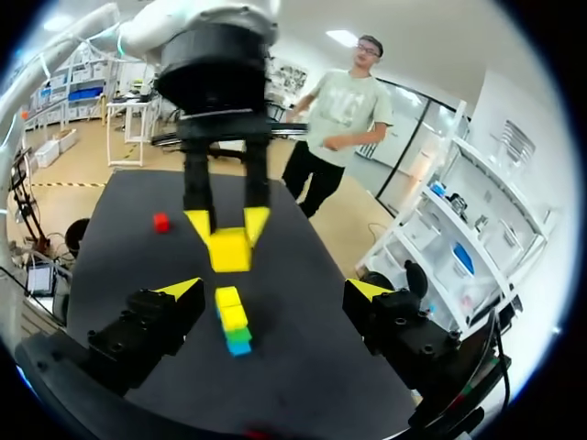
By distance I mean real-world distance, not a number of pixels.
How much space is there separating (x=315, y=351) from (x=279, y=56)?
4.15 metres

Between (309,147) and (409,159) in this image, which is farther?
(409,159)

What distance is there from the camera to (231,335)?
0.813 ft

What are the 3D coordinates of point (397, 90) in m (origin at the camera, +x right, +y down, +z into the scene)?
(2.122, -2.241, 2.512)

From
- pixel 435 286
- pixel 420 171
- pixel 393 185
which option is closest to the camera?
pixel 435 286

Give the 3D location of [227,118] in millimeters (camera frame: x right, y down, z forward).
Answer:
(-40, -73, 132)

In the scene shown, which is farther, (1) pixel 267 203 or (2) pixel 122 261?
(2) pixel 122 261

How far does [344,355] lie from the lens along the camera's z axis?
31.9 cm

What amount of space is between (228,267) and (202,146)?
103 millimetres

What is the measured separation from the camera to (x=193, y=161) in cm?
14.5

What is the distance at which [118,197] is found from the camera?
0.42 m

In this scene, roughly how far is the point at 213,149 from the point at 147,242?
6.769 ft

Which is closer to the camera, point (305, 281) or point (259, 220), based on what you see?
point (259, 220)

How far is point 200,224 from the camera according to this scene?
0.15m

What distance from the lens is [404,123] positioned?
256.8cm

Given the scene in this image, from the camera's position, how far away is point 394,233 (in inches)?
53.02

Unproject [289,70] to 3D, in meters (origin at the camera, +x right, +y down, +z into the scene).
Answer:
(0.172, -2.849, 3.079)

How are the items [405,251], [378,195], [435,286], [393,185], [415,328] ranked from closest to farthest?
1. [415,328]
2. [435,286]
3. [405,251]
4. [393,185]
5. [378,195]

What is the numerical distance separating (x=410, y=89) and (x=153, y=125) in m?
4.11

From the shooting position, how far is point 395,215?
2912 mm

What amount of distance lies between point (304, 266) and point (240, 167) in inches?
81.81

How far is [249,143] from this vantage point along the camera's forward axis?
0.15 meters

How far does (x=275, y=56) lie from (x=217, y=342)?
13.459 ft
